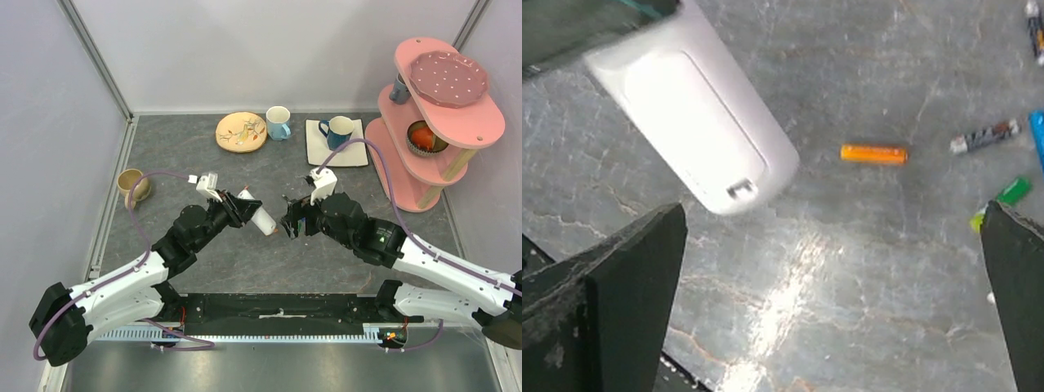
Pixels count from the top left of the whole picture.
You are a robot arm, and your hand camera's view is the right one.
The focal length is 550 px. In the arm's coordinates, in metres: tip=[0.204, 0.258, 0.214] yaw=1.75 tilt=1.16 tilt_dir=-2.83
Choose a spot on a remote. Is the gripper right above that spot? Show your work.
Remote: at (674, 101)
Where the gripper would land: (926, 258)
Offset right in the picture ≈ -0.062 m
Offset up in the picture ≈ 0.046 m
Picture right, in the arm's axes = (cos(yaw), sin(yaw)) = (cos(1.75), sin(1.75)) = (-0.178, 0.984)
Picture up, in the arm's axes = (-sin(yaw), cos(yaw)) = (-0.984, -0.178)
Move = offset right · picture right + offset up · picture up = -0.062 · (-0.178, 0.984) + 0.046 · (-0.984, -0.178) = (-0.034, -0.069) m
Goal = tip + move = (0.204, 0.258) + (-0.034, -0.069) = (0.170, 0.189) m
Length of the move = √((-0.034)² + (-0.069)²) = 0.077 m
Lined up (within 0.02 m)? 0.077 ≥ 0.02, so no
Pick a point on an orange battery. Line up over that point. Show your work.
Orange battery: at (874, 153)
Where the gripper would land: (926, 258)
Offset right in the picture ≈ -0.029 m
Offset up in the picture ≈ 0.066 m
Picture right, in the arm's axes = (cos(yaw), sin(yaw)) = (cos(1.75), sin(1.75)) = (-0.178, 0.984)
Picture up, in the arm's axes = (-sin(yaw), cos(yaw)) = (-0.984, -0.178)
Move = offset right · picture right + offset up · picture up = -0.029 · (-0.178, 0.984) + 0.066 · (-0.984, -0.178) = (-0.060, -0.040) m
Goal = tip + move = (0.204, 0.258) + (-0.060, -0.040) = (0.144, 0.218) m
Length of the move = √((-0.060)² + (-0.040)²) = 0.072 m
Lined up to begin with (within 0.02 m)? 0.072 ≥ 0.02, so no
